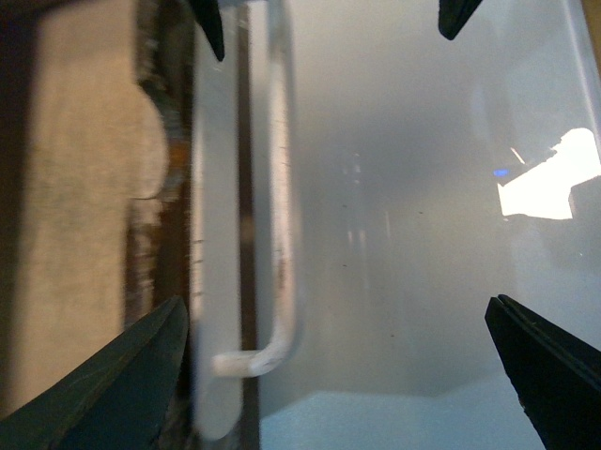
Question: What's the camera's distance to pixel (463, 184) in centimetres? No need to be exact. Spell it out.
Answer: twenty-seven centimetres

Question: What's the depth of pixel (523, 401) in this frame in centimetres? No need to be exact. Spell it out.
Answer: nine centimetres

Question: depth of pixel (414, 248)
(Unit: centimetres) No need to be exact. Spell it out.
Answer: twenty-seven centimetres

